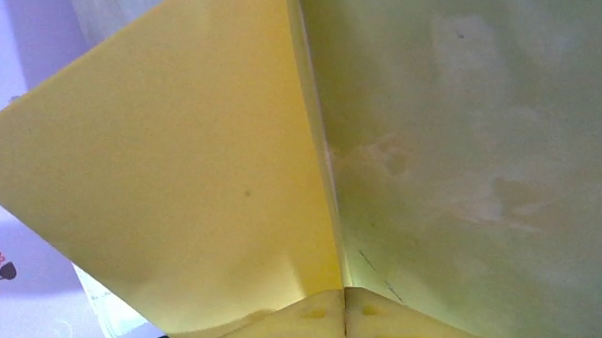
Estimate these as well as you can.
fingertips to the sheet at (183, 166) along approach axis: 2.4 centimetres.
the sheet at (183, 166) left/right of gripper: Left.
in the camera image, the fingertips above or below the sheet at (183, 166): Below.
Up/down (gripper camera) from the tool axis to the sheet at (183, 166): Up.
